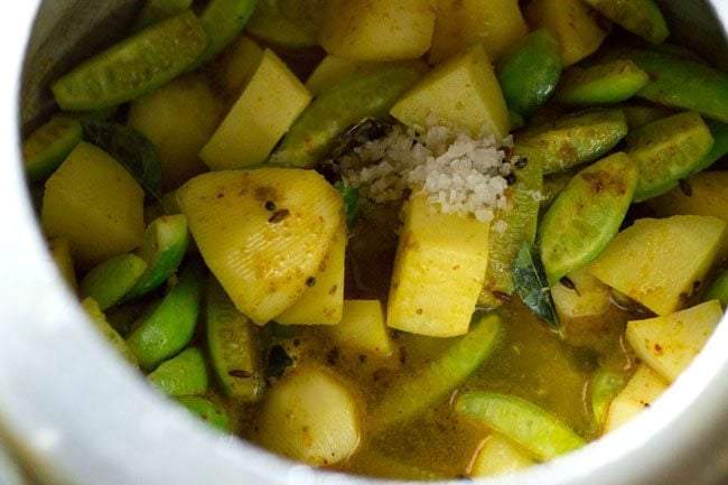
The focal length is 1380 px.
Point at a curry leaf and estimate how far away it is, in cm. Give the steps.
Position in the image: (534, 286)
Endpoints: (521, 245), (559, 334)
Span in pixels = √((559 − 521)² + (334 − 245)²) = 97 px
Real span ≈ 2.3 cm
Depth = focal length × real span ÷ span in pixels = 1380 × 2.3 ÷ 97 = 32.7 cm
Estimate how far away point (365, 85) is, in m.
0.334
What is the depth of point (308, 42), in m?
0.349
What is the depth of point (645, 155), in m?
0.326
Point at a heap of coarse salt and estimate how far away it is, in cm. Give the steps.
Position in the image: (434, 169)
Endpoints: (342, 160), (507, 176)
Span in pixels = √((507 − 342)² + (176 − 160)²) = 166 px
Real span ≈ 3.9 cm
Depth = focal length × real span ÷ span in pixels = 1380 × 3.9 ÷ 166 = 32.4 cm
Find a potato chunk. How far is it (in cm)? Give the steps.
Position in the image: (262, 232)
Endpoints: (193, 178), (315, 273)
Span in pixels = √((315 − 193)² + (273 − 178)²) = 155 px
Real span ≈ 3.5 cm
Depth = focal length × real span ÷ span in pixels = 1380 × 3.5 ÷ 155 = 31.2 cm
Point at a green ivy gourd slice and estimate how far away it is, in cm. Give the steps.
Position in the image: (513, 225)
Endpoints: (490, 306), (535, 149)
Span in pixels = √((535 − 490)² + (306 − 149)²) = 163 px
Real span ≈ 3.8 cm
Depth = focal length × real span ÷ span in pixels = 1380 × 3.8 ÷ 163 = 32.2 cm
